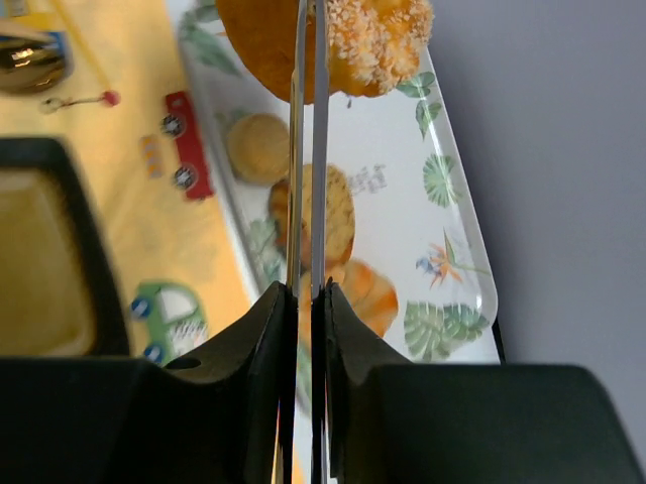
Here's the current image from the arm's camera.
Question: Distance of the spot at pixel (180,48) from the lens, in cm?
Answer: 37.4

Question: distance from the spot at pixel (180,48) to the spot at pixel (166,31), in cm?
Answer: 1.9

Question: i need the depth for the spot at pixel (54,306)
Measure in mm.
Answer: 301

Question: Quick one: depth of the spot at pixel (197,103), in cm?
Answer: 37.7

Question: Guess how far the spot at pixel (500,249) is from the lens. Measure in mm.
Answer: 532

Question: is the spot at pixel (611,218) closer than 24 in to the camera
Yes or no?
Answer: yes

